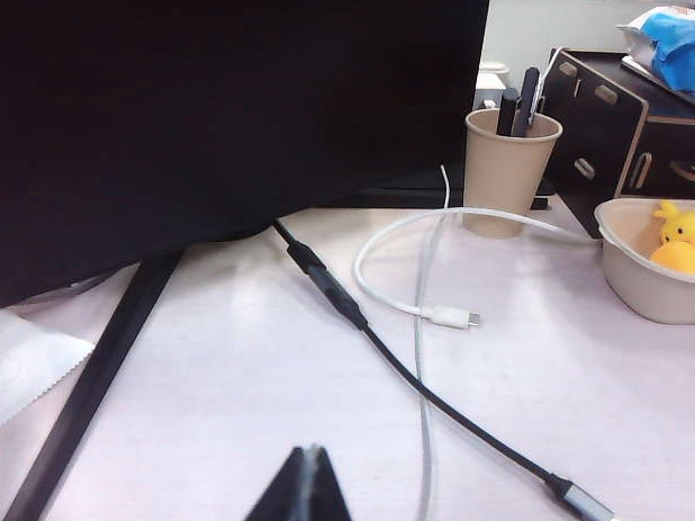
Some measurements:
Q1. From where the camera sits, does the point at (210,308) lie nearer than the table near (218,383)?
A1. nope

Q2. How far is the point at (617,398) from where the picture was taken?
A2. It's about 29.1 cm away.

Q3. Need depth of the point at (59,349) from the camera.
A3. It's roughly 30.8 cm from the lens.

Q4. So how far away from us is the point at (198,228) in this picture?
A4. Approximately 32.8 cm.

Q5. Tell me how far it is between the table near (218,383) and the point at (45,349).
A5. I'd say 10.6 cm.

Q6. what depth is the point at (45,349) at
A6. The depth is 30.7 cm.

